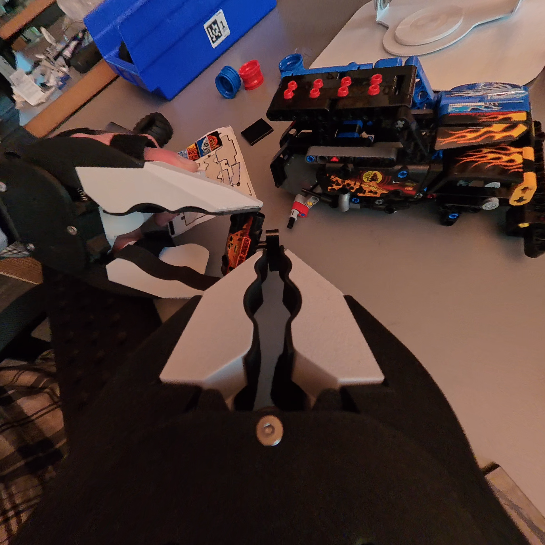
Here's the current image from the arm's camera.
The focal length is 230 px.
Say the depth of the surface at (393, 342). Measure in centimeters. Roughly 7.5 centimetres
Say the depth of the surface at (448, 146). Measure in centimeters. Roughly 11.9 centimetres
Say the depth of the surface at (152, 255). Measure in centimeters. Roughly 16.5 centimetres
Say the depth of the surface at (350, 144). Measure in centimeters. Roughly 14.8 centimetres
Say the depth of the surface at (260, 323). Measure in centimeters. Roughly 18.2 centimetres
